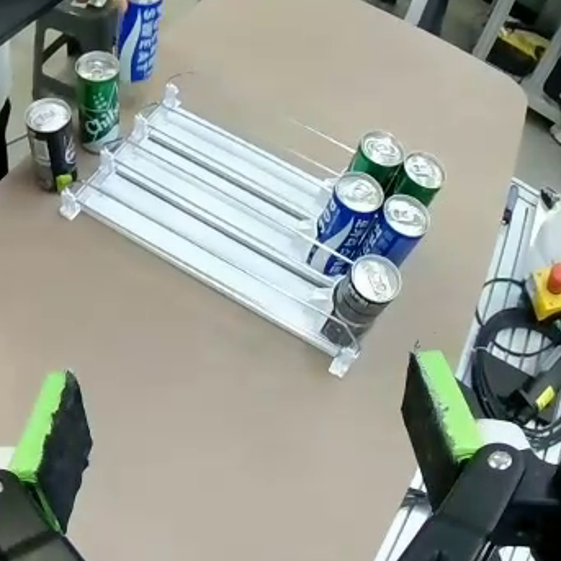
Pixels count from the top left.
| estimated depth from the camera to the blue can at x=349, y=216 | 23.0 inches |
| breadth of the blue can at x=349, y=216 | 2.2 inches |
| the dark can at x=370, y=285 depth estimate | 21.5 inches |
